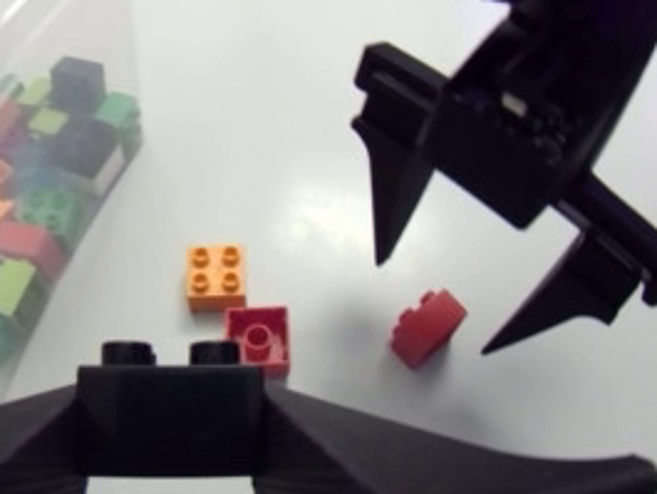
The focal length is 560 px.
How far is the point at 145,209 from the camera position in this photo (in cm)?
33.6

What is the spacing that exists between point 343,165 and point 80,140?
169 mm

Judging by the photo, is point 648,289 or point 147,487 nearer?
point 648,289

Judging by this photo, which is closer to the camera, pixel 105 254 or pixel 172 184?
pixel 105 254

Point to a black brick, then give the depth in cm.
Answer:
(172, 418), 9.0 cm

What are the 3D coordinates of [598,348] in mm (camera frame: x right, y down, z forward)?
(169, 59, 314)

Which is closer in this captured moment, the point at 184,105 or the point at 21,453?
the point at 21,453

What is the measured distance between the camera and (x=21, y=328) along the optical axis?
10.40 inches

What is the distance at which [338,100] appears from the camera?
1.316 feet

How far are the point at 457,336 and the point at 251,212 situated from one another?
0.471ft

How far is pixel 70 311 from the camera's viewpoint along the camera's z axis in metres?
0.294

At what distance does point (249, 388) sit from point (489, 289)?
0.259 meters

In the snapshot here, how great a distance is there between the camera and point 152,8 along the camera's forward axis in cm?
45.3

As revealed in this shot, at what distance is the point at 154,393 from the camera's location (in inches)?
3.52

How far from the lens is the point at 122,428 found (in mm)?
88

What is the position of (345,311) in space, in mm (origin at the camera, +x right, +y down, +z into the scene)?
(10, 35, 312)

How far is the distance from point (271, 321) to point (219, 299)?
0.100 feet

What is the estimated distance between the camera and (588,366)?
12.09 inches
